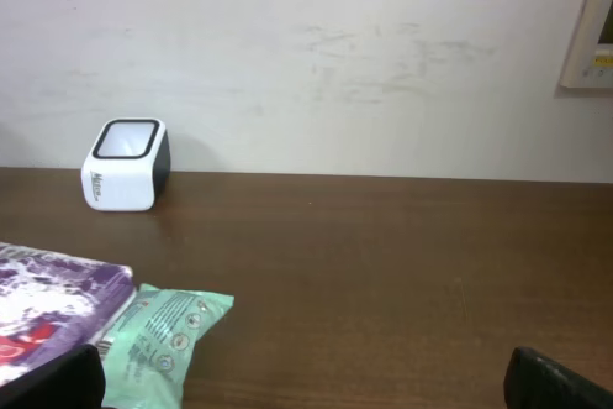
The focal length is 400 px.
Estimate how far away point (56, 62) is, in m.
0.562
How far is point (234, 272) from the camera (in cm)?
41.3
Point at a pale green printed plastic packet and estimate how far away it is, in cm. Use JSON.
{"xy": [146, 346], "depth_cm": 26.3}
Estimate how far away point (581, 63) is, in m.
0.519
